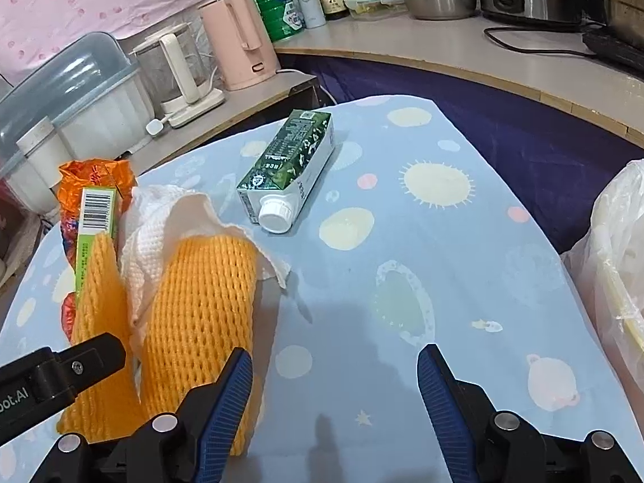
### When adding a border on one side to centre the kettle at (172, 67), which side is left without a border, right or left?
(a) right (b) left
(a)

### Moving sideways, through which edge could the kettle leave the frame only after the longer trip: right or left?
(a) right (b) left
(a)

